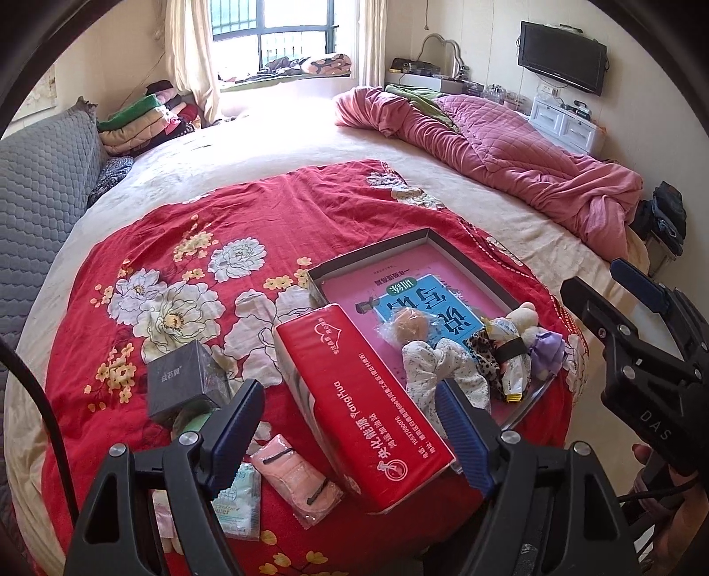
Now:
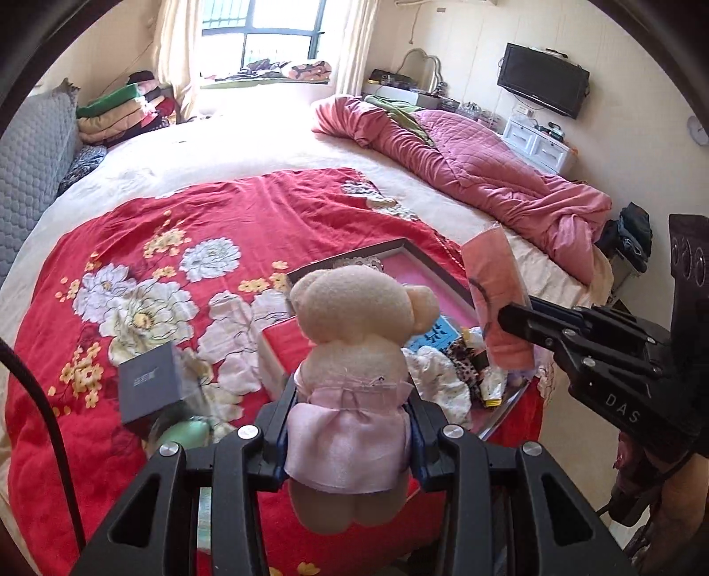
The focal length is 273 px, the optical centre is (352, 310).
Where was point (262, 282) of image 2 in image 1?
[286, 279]
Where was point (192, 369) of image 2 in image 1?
[219, 365]
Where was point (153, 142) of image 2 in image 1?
[178, 149]
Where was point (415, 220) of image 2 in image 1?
[441, 209]
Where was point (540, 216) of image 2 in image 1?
[570, 199]
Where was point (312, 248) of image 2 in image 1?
[336, 243]
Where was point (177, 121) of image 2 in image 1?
[202, 125]
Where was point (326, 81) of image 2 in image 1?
[347, 73]
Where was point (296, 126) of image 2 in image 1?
[319, 121]
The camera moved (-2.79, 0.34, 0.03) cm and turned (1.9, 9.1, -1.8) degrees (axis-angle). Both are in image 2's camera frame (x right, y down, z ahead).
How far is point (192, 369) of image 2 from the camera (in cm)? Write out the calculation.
In image 1: (219, 365)
Lens distortion: too large to triangulate
Depth ≈ 26.8 cm
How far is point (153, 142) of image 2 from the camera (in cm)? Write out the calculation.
In image 1: (178, 149)
Lens distortion: too large to triangulate
Depth ≈ 85.3 cm
